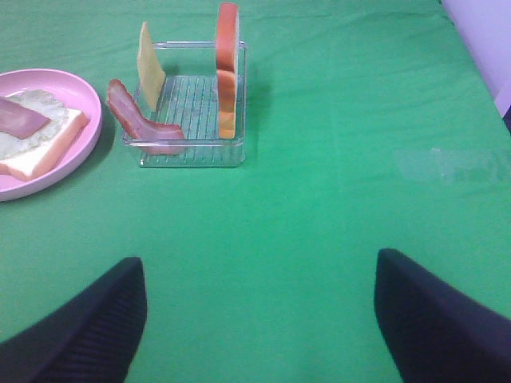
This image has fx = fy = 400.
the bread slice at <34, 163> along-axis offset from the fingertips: 32cm
